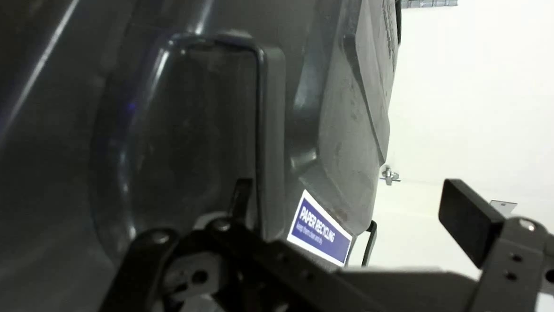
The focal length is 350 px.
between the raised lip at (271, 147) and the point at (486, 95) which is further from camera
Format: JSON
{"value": "point at (486, 95)"}

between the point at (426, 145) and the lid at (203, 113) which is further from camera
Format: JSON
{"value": "point at (426, 145)"}

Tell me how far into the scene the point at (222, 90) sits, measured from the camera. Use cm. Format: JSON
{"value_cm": 14.9}

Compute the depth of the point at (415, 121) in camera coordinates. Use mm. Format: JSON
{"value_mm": 1410}

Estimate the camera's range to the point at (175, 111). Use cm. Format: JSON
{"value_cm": 13.9}

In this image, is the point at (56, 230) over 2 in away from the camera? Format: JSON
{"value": true}

